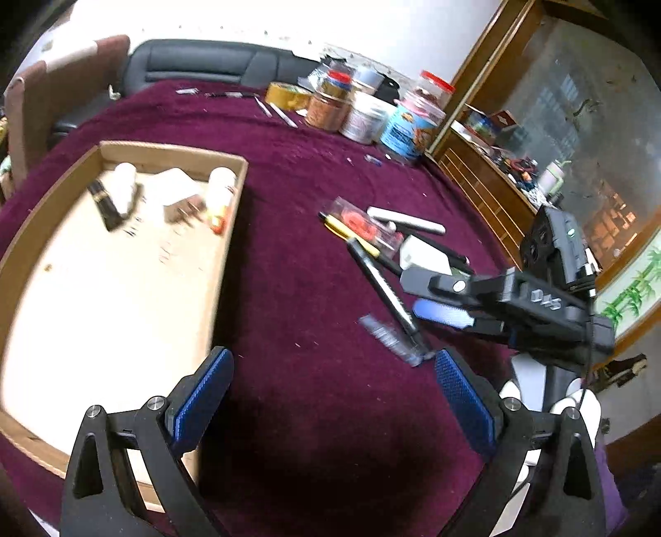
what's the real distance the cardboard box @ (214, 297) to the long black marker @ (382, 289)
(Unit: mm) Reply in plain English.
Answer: 158 millimeters
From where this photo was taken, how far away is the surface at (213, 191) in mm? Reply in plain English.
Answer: The camera is 210 millimeters from the surface at (213, 191).
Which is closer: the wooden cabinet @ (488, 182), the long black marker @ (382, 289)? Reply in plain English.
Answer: I'd say the long black marker.
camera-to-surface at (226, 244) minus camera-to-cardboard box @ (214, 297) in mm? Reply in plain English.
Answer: The surface at (226, 244) is farther by 26 millimeters.
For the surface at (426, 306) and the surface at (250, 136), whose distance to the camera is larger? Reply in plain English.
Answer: The surface at (250, 136) is the more distant one.
